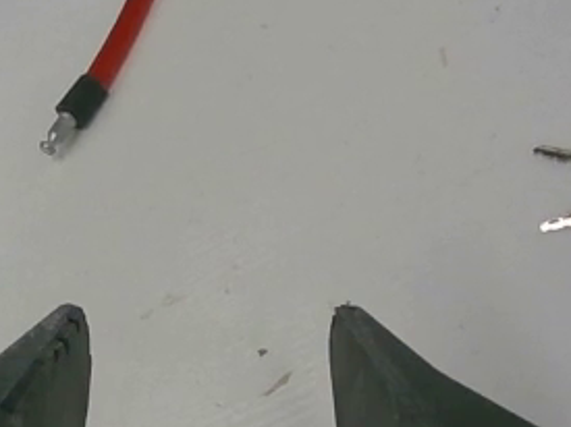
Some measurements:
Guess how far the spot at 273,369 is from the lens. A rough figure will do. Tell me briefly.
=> In this image, the depth of the spot at 273,369 is roughly 35 centimetres.
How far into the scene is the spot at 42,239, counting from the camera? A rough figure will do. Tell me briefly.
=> The spot at 42,239 has a depth from the camera of 41 centimetres.
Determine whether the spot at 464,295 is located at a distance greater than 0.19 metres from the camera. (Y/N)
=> Y
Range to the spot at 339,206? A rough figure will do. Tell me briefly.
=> The camera sees the spot at 339,206 at a depth of 38 centimetres.
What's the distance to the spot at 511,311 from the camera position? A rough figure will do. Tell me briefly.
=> From where the picture was taken, the spot at 511,311 is about 34 centimetres away.
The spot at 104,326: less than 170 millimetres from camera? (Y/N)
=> N
